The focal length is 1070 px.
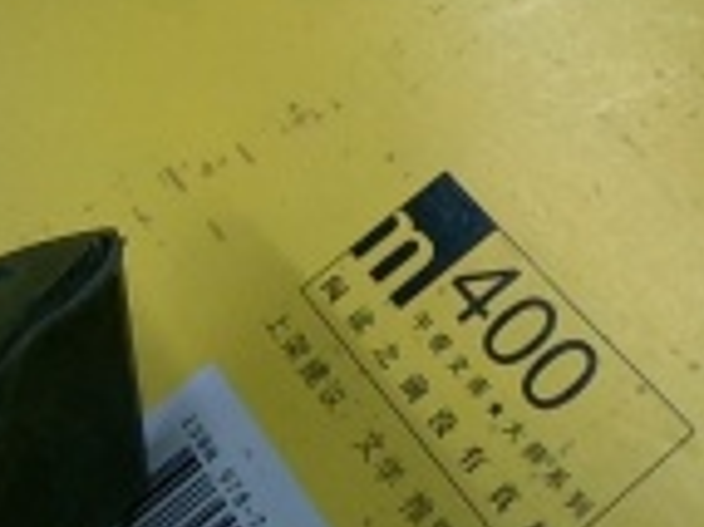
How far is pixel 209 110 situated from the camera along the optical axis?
0.10 m

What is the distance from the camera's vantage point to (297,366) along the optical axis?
0.09 metres

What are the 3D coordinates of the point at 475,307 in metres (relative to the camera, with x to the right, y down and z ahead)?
(0.011, 0.004, 0.091)

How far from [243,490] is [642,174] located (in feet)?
0.14

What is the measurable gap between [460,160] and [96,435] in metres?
0.04

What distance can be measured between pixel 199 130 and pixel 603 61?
0.04 m

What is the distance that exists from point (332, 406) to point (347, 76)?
0.102 feet

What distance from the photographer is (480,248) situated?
0.09 m

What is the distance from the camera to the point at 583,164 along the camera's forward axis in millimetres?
92

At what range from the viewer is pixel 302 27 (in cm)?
10.5

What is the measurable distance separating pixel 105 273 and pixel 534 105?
0.04 m

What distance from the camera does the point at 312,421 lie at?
0.09 metres

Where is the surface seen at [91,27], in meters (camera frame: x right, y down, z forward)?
(-0.026, -0.024, 0.113)

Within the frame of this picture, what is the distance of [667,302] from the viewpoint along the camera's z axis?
0.09 meters

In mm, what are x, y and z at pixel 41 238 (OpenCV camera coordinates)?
(-29, -3, 108)

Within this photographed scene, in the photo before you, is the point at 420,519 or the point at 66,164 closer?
the point at 420,519

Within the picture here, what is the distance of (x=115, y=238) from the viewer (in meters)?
0.09

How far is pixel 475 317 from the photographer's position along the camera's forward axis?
90 mm

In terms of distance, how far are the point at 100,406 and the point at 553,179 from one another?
41 millimetres
